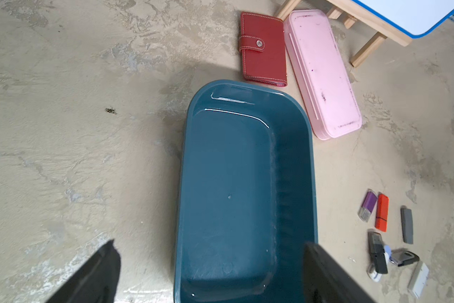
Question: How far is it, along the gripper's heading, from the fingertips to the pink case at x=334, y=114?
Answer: Roughly 27.3 centimeters

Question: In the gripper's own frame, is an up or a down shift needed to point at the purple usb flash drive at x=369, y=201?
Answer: Down

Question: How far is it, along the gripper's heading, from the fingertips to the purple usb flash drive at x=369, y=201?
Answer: Roughly 23.7 centimeters

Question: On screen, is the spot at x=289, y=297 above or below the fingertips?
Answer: Below

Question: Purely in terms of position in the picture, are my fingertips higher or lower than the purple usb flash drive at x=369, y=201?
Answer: Lower

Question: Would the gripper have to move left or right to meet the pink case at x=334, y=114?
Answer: Right

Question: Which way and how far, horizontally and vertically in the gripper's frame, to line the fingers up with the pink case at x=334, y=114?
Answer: Right 18.4 centimeters, down 7.0 centimeters

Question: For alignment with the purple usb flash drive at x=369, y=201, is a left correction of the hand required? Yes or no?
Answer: No

